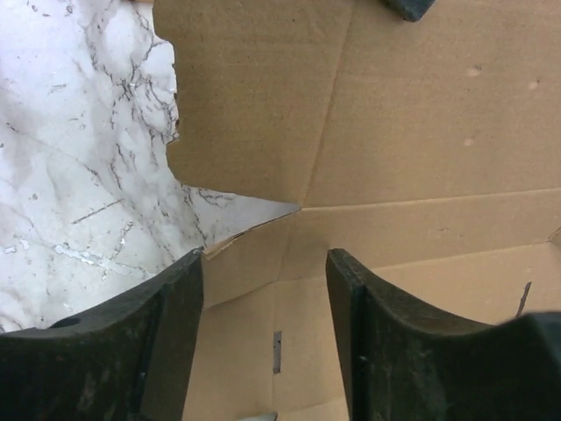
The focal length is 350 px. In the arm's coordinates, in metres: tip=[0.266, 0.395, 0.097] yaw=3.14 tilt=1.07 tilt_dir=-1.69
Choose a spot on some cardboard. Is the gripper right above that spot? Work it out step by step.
Cardboard: at (409, 135)
Going straight down, the gripper lands at: (266, 254)
Offset right in the image ~ 0.042 m
Offset up in the image ~ 0.039 m
Image right, in the arm's axes = (cos(yaw), sin(yaw)) = (cos(3.14), sin(3.14)) = (-1.000, 0.002)
Image up, in the arm's axes = (-sin(yaw), cos(yaw)) = (-0.002, -1.000)
Move = offset right * image right + offset up * image up = 0.042 * (-1.000, 0.002) + 0.039 * (-0.002, -1.000) = (-0.042, -0.039) m
Target = tip + move = (0.266, 0.395) + (-0.042, -0.039) = (0.224, 0.356) m
Length of the move = sqrt((-0.042)**2 + (-0.039)**2) = 0.057 m
Lined up (within 0.02 m)? 0.057 >= 0.02, so no
